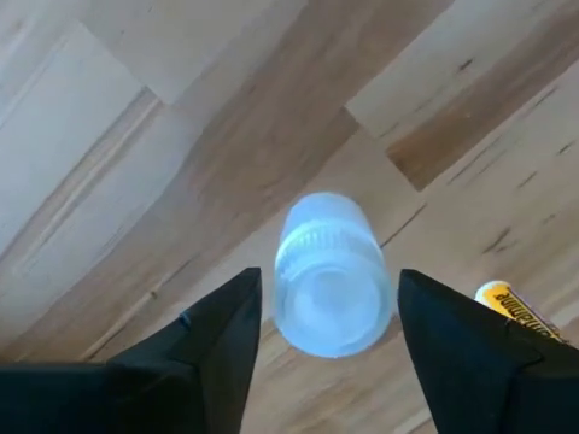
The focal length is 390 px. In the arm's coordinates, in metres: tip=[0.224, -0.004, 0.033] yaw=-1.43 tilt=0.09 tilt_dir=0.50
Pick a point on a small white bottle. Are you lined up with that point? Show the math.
Small white bottle: pixel (328, 289)
Spot straight below the gripper: (337, 288)
Error right in the picture ≈ -0.003 m
Error up in the picture ≈ 0.003 m
Picture right, in the arm's axes = (cos(yaw), sin(yaw)) = (cos(-1.43), sin(-1.43)) = (0.140, -0.990)
Picture up, in the arm's axes = (-sin(yaw), cos(yaw)) = (0.990, 0.140)
Move = error right × picture right + error up × picture up = -0.003 × (0.140, -0.990) + 0.003 × (0.990, 0.140) = (0.003, 0.003) m
Target = tip + move = (0.224, -0.004) + (0.003, 0.003) = (0.227, -0.001) m
Distance to move = √(0.003² + 0.003²) = 0.004 m
Lined up (within 0.02 m)? 0.004 < 0.02, so yes
